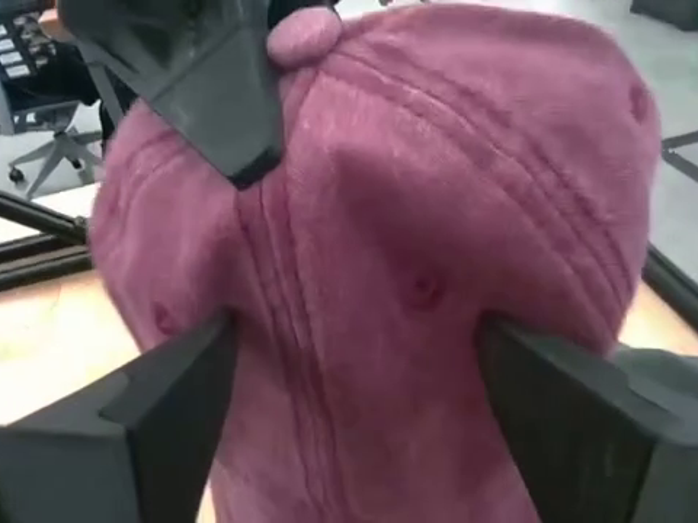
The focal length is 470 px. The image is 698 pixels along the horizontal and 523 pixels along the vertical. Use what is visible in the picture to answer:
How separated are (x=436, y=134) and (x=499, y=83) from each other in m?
0.02

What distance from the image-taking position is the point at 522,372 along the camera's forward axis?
0.294 feet

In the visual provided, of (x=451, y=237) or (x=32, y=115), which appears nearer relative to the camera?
(x=451, y=237)

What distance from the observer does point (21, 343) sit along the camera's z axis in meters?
0.46

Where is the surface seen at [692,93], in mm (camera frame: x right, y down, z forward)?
(1521, -746, 2195)

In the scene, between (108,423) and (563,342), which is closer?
(108,423)

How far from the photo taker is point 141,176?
0.10 m

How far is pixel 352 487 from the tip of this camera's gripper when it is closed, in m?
0.04

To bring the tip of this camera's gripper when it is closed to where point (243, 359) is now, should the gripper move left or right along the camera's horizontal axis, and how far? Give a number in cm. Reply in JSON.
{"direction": "left", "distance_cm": 2.6}

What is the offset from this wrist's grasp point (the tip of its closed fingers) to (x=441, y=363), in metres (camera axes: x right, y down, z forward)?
(0.018, 0.005, -0.002)

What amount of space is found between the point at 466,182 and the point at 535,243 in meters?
0.02

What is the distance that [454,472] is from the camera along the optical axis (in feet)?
0.38

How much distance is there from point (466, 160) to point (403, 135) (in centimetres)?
1.2

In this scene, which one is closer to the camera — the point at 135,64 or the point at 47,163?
the point at 135,64

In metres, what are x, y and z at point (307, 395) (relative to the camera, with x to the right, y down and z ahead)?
(-0.009, 0.030, 0.104)

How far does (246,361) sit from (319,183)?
45mm

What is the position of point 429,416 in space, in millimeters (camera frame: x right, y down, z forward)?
(18, 36, 110)

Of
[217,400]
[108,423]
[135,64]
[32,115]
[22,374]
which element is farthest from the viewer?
[32,115]

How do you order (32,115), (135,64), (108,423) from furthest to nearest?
(32,115)
(135,64)
(108,423)

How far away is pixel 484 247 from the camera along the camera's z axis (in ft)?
0.30

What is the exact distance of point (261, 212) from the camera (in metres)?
0.09

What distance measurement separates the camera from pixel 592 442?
2.83 inches

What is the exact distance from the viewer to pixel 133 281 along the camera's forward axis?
0.11 meters

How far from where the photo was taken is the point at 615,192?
96 mm

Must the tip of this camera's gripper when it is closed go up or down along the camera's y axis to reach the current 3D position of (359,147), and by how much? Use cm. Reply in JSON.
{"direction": "up", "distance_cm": 3.9}

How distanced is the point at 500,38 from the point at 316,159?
4.6cm
